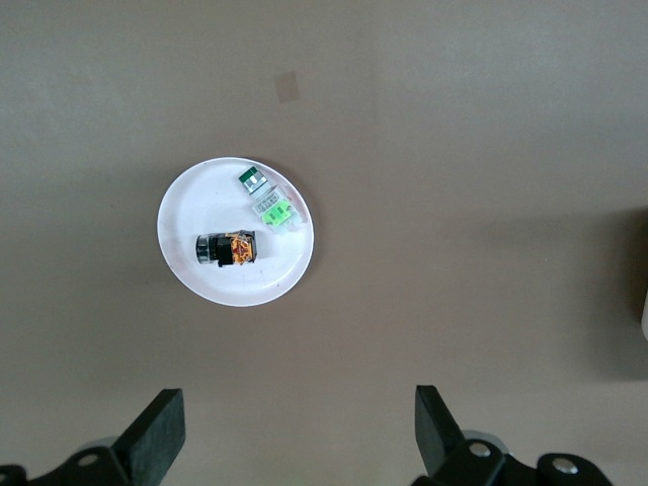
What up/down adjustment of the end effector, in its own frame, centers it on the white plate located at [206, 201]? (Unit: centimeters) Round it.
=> up 9 cm
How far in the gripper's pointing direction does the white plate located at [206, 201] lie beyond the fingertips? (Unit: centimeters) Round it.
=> 32 cm
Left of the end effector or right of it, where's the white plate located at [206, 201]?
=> left
